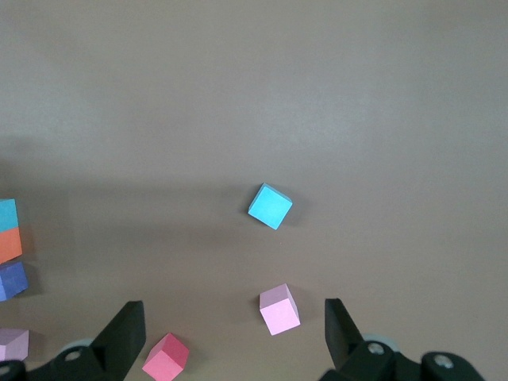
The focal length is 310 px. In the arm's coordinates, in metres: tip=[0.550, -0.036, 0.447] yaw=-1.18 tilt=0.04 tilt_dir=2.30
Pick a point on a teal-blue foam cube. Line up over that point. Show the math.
Teal-blue foam cube: at (271, 205)
Spot straight below the gripper: (255, 194)
Gap right in the picture: about 0.030 m
Gap up in the picture: about -0.017 m
Picture right, in the arm's axes = (cos(yaw), sin(yaw)) = (cos(-1.18), sin(-1.18)) = (0.381, -0.925)
Picture up, in the arm's axes = (-sin(yaw), cos(yaw)) = (0.925, 0.381)
Move = gap right * picture right + gap up * picture up = 0.030 * (0.381, -0.925) + (-0.017) * (0.925, 0.381) = (-0.004, -0.034) m
New position = tip + move = (0.550, -0.036) + (-0.004, -0.034) = (0.546, -0.070) m
Distance to move = sqrt((-0.004)^2 + (-0.034)^2) = 0.034 m
Already lined up (within 0.02 m)? 0.034 >= 0.02, so no
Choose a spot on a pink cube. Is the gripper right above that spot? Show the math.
Pink cube: at (278, 307)
Spot straight below the gripper: (255, 194)
Gap right in the picture: about 0.041 m
Gap up in the picture: about -0.212 m
Picture right, in the arm's axes = (cos(yaw), sin(yaw)) = (cos(-1.18), sin(-1.18)) = (0.381, -0.925)
Picture up, in the arm's axes = (-sin(yaw), cos(yaw)) = (0.925, 0.381)
Move = gap right * picture right + gap up * picture up = 0.041 * (0.381, -0.925) + (-0.212) * (0.925, 0.381) = (-0.180, -0.119) m
New position = tip + move = (0.550, -0.036) + (-0.180, -0.119) = (0.370, -0.155) m
Distance to move = sqrt((-0.180)^2 + (-0.119)^2) = 0.216 m
Lined up (within 0.02 m)? 0.216 >= 0.02, so no
